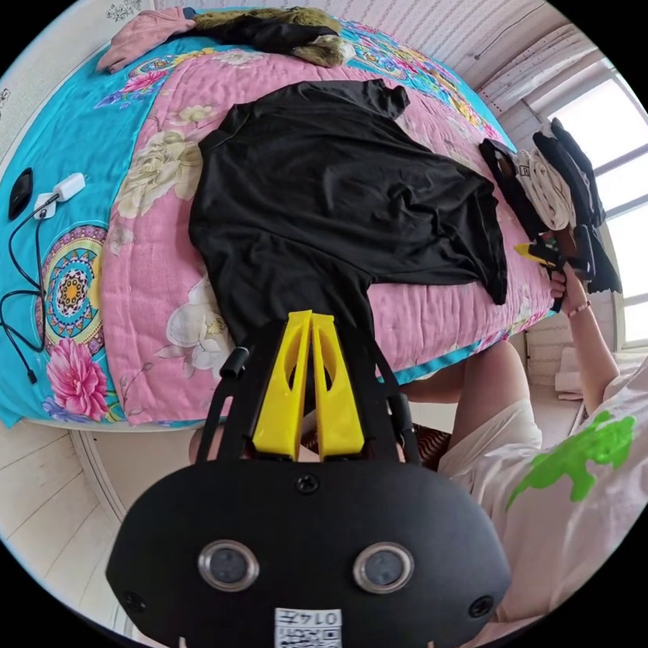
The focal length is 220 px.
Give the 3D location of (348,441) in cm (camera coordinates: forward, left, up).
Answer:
(6.5, -0.8, -3.8)

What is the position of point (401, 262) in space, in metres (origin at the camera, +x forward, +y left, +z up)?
(0.322, -0.122, 0.095)

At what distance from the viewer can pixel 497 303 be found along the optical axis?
16.98 inches

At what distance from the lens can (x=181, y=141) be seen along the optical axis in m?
0.232

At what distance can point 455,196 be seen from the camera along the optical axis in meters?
0.416

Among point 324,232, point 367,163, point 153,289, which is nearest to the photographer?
point 153,289

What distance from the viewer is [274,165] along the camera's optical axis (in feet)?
0.877

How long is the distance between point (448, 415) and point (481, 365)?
28.81 inches

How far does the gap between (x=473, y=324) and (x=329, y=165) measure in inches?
16.45

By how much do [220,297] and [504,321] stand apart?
0.646m

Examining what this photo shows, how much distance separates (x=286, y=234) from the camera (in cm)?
25.7

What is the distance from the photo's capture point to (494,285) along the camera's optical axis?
42.0 cm

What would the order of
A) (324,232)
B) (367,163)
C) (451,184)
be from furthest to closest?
(451,184), (367,163), (324,232)

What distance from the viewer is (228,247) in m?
0.233

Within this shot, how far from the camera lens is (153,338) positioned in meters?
0.207

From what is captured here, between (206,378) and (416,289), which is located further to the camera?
(416,289)

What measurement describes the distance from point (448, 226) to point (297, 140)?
1.108 ft

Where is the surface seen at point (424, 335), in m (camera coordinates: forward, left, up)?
(0.349, -0.170, -0.021)

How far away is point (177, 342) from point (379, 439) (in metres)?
0.241

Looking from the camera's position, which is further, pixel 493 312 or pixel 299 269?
pixel 493 312

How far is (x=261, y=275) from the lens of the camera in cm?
24.5

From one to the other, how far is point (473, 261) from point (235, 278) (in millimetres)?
469

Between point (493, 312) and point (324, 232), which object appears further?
point (493, 312)
